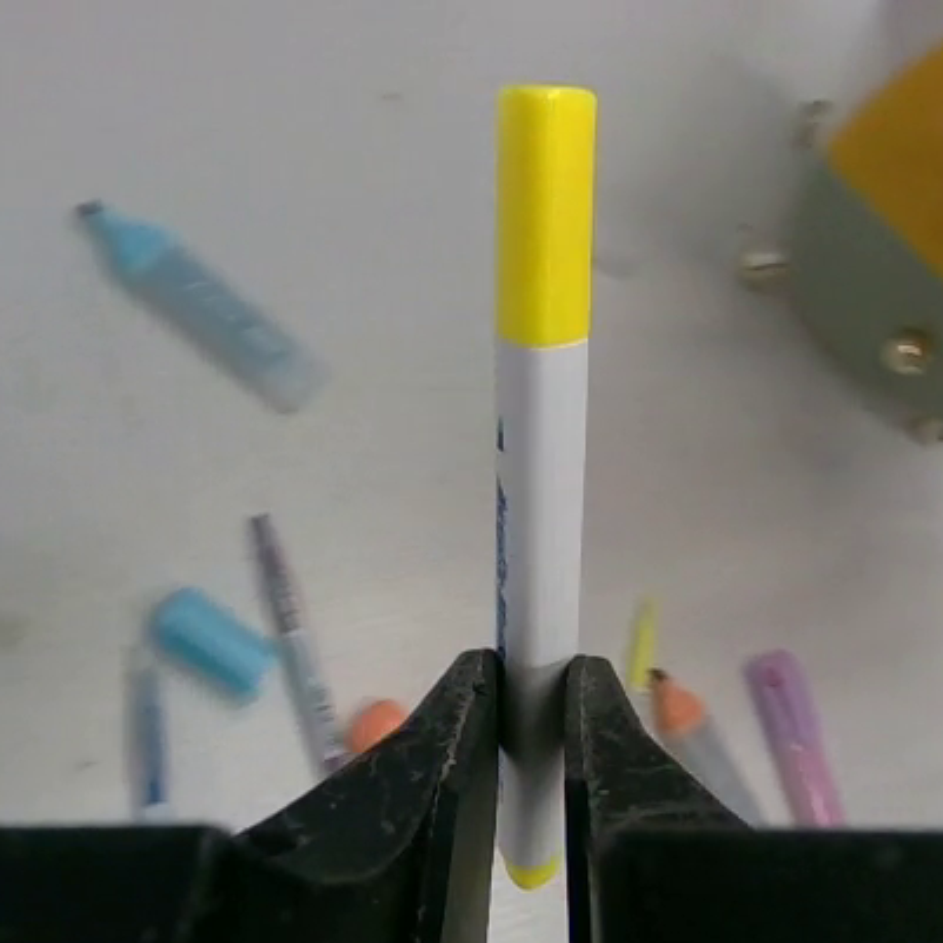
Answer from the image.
[INFO] the blue cap seen at (x=194, y=629) len: 4.2 cm
[INFO] required jaw opening for the blue cap seen at (x=194, y=629): 2.3 cm
